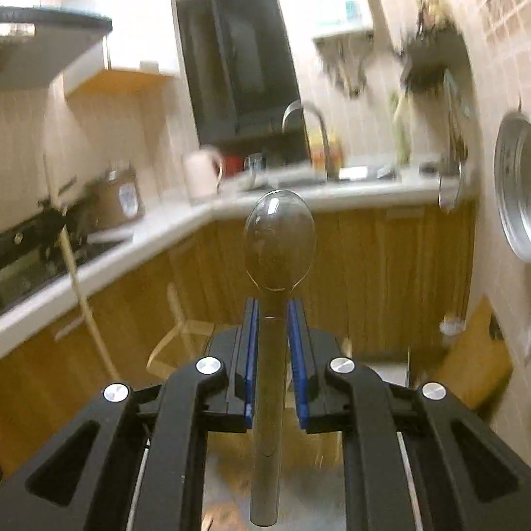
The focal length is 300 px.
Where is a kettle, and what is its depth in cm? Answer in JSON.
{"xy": [204, 165], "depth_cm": 132.4}
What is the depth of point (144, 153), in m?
1.598
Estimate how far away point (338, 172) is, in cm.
146.8
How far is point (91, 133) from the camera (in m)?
1.227
